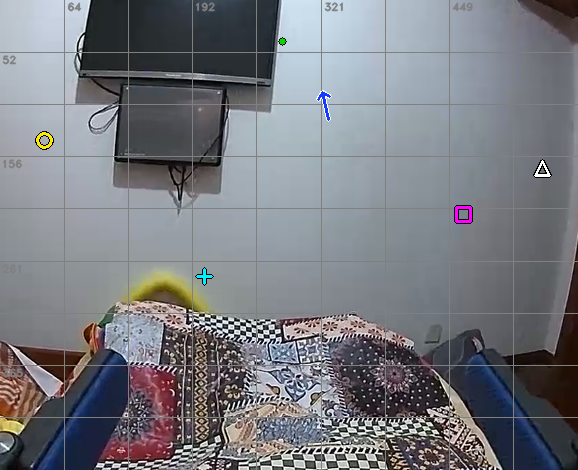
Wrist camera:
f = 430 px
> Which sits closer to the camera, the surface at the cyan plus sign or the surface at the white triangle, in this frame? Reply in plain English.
Closer: the surface at the cyan plus sign
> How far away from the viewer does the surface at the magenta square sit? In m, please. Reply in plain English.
Close to 1.83 m.
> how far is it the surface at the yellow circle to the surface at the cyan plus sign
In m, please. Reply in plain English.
It comes to 0.84 m.
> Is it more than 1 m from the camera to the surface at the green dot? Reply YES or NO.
YES.
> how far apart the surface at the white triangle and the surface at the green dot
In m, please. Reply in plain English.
Close to 1.43 m.
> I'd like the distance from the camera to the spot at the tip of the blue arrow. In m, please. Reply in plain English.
The depth is 1.61 m.
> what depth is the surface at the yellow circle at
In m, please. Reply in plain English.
The surface at the yellow circle sits about 1.41 m away.
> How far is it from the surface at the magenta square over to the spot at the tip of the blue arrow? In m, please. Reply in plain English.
About 0.84 m, straight-line.
